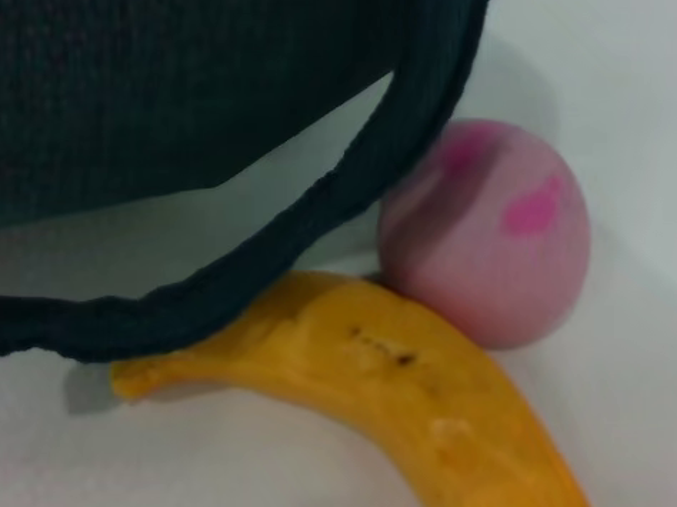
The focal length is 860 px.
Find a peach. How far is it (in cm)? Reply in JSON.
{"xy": [490, 240], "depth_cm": 23.1}
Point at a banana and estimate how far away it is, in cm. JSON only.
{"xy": [440, 424], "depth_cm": 20.6}
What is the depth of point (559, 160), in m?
0.240
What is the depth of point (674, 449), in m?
0.246
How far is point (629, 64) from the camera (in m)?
0.332
